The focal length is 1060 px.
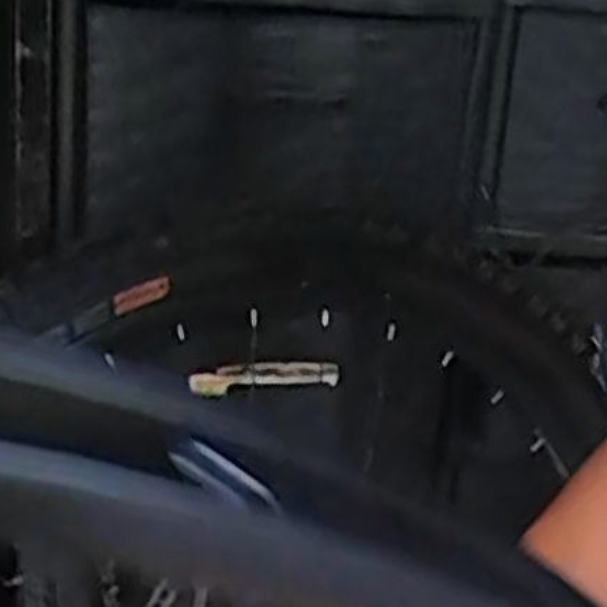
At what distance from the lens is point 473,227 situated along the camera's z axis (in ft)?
2.89

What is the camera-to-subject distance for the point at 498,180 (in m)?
0.87

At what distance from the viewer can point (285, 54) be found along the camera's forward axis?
2.502ft

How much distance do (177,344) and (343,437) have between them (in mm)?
169

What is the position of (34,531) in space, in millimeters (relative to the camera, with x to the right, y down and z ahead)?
(-188, 159, 748)

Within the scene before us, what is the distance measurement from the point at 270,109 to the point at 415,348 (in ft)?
0.68

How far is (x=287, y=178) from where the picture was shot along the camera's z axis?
0.77 meters

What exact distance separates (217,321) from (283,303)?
0.05 metres

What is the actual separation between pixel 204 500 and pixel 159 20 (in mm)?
356

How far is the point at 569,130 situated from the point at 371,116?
0.584 feet

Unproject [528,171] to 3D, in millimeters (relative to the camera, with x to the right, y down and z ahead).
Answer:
(184, -108, 870)

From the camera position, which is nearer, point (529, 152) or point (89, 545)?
point (89, 545)

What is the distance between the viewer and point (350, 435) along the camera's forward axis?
32.91 inches

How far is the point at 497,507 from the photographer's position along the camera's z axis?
0.91 metres

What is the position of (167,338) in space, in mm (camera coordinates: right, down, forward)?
(-93, 24, 729)

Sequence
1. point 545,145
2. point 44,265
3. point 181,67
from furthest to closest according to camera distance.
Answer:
point 545,145
point 181,67
point 44,265

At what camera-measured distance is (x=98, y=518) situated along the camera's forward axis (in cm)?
78.7

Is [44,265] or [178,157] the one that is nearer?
[44,265]

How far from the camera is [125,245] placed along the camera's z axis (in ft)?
2.26

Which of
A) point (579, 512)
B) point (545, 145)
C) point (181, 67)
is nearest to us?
point (579, 512)

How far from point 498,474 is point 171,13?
1.509 ft

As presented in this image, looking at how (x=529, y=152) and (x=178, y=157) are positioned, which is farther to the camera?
(x=529, y=152)

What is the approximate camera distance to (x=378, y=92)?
0.79 meters
